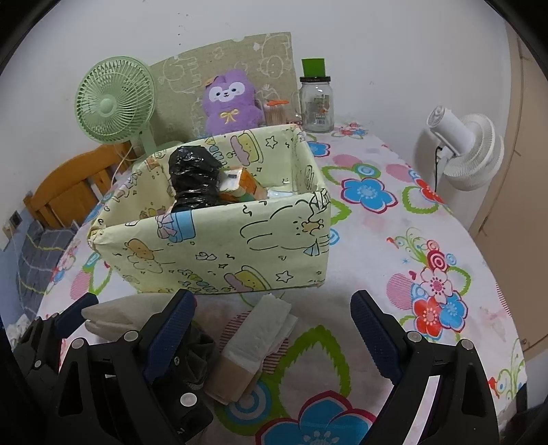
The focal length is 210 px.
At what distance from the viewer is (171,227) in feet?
0.395

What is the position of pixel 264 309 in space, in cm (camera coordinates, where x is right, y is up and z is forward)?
(-0.6, -5.9, 15.9)

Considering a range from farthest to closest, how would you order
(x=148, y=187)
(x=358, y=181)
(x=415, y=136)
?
(x=415, y=136)
(x=358, y=181)
(x=148, y=187)

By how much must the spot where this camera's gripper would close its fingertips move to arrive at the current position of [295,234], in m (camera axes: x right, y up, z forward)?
(0.013, 0.036, 0.002)

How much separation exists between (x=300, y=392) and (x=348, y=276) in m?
0.111

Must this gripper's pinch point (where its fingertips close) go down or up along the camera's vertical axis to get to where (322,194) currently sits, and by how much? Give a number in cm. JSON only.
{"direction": "up", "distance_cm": 5.9}

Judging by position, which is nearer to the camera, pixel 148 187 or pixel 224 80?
pixel 148 187

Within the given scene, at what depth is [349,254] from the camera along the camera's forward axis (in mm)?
201

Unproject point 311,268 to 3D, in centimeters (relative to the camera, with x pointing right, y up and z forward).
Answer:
(3.0, -2.6, 15.9)

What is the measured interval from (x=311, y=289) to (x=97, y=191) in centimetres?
91.3

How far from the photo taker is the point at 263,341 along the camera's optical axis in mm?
143

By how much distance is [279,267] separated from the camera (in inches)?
6.15

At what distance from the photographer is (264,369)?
0.137m

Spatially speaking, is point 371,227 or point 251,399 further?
point 371,227

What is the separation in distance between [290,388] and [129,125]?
524 mm

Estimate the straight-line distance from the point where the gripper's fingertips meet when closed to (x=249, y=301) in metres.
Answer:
0.061

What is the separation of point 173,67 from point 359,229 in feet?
2.051

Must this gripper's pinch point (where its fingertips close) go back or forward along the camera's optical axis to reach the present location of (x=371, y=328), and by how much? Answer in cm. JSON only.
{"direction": "back", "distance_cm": 4.5}

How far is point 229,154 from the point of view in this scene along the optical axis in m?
0.237

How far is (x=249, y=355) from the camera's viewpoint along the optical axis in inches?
5.34

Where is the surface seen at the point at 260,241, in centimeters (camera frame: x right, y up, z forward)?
(-0.7, -0.5, 13.4)

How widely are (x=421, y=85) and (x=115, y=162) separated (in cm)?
106.7

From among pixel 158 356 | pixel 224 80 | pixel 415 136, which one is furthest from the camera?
pixel 415 136

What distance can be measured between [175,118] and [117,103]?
9.96 inches

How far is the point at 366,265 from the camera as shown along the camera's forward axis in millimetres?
189

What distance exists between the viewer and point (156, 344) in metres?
0.065
